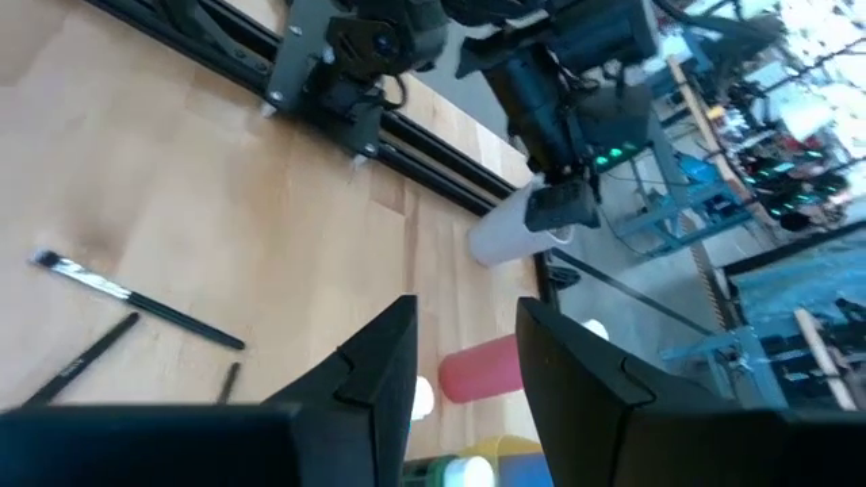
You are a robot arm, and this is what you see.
Input: Sweeping across the picture rightward, which of the pink squeeze bottle at [476, 371] or the white-tipped brush at [135, 305] gets touched last?
Output: the pink squeeze bottle
Input: If I'm looking into the lens and want the white-tipped brush at [135, 305] moved next to the pink squeeze bottle at [476, 371], do I move it to my left or right?
Output: left
Input: In a nearest-first ordering of the pale cup at [504, 233] and the white-tipped brush at [135, 305] by distance from the camera, would placing the white-tipped brush at [135, 305] first be correct or wrong?
Output: correct
Input: Which edge of the image, left or right, is the gripper closer to than the pale cup at [504, 233] is?
Output: left
